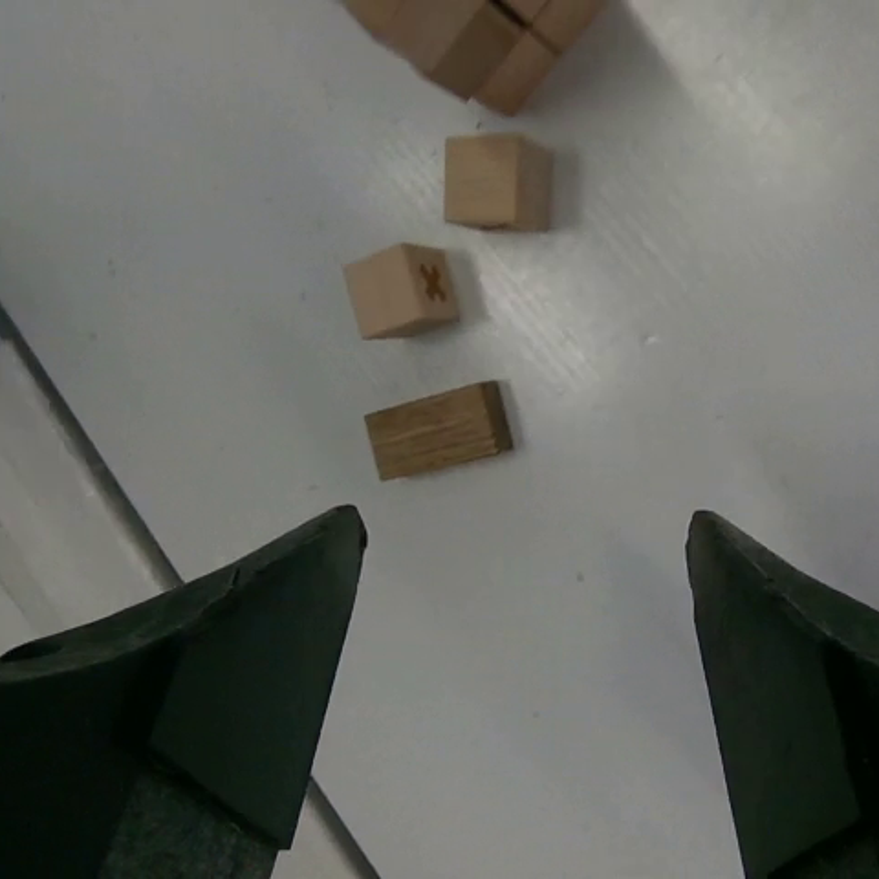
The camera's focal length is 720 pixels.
**Question:** So is the metal rail at (99, 473) left of the fingers, or right of them?
**Answer:** left

**Question:** What's the approach-axis offset to the metal rail at (99, 473) from the fingertips? [millimetres]
**Answer:** 155

